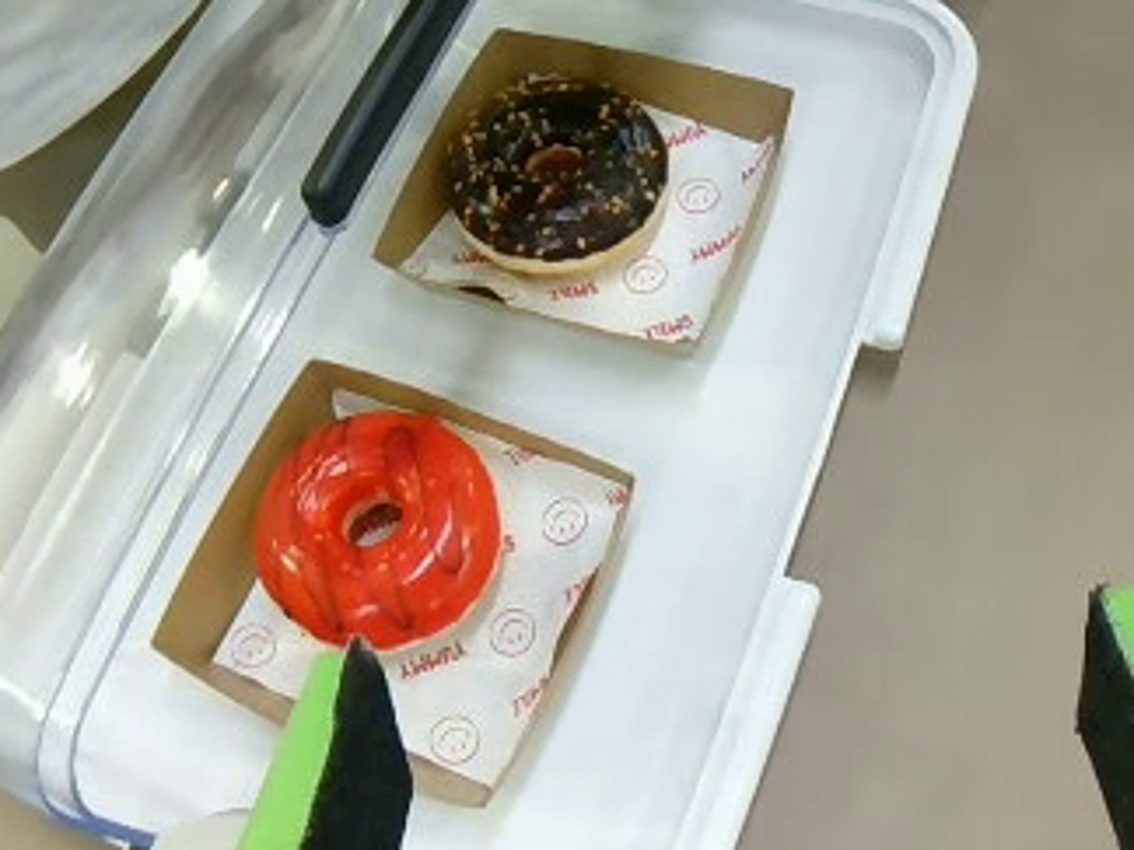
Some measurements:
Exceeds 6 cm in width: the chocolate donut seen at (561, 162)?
yep
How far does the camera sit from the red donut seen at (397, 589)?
43.0 cm
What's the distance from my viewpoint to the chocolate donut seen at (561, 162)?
52.5 cm
